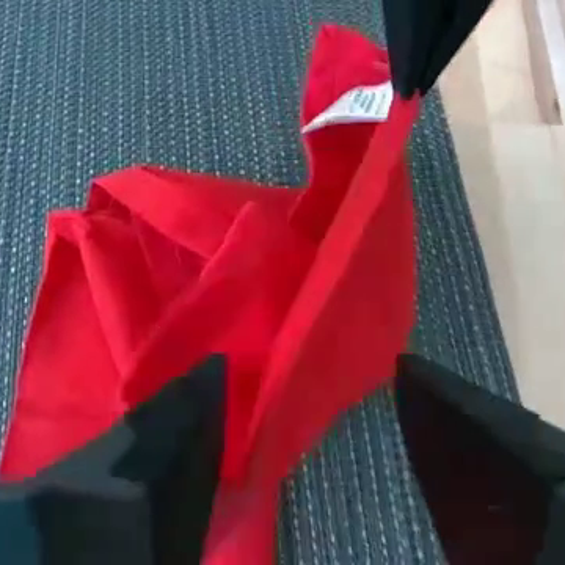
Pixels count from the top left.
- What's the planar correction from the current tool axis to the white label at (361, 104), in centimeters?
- The alignment correction needed for the white label at (361, 104) in the end effector's frame is 3.0 cm right and 5.5 cm up.
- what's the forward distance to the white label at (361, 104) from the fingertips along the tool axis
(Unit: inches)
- It's 5.2 in.
